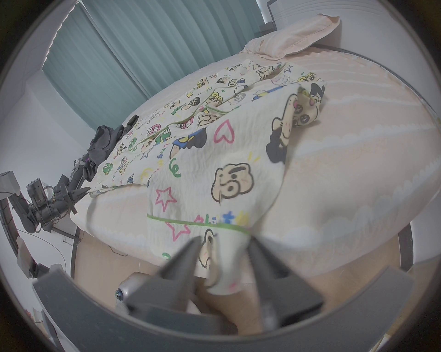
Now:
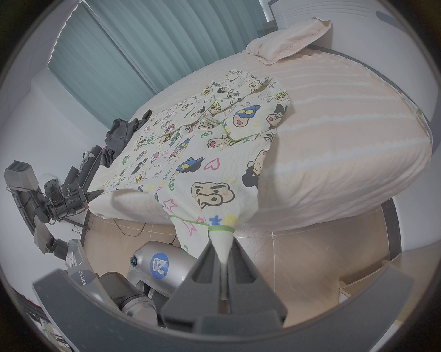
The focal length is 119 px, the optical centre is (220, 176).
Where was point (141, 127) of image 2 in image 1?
[125, 135]
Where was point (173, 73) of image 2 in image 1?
[166, 77]
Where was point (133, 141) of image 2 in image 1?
[114, 150]
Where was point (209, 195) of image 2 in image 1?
moved
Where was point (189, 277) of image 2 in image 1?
on the gripper
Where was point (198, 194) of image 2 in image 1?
moved
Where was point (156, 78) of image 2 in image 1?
[149, 82]
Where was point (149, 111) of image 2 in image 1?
[136, 116]
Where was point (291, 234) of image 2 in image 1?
hidden
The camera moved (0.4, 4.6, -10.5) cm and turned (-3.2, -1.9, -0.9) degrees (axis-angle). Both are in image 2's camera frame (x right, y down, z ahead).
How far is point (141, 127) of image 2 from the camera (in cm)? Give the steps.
Match in image 1: (125, 135)
Lens distortion: too large to triangulate
Depth ≈ 61.2 cm
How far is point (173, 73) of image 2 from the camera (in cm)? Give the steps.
Match in image 1: (166, 77)
Lens distortion: too large to triangulate
Depth ≈ 123.2 cm
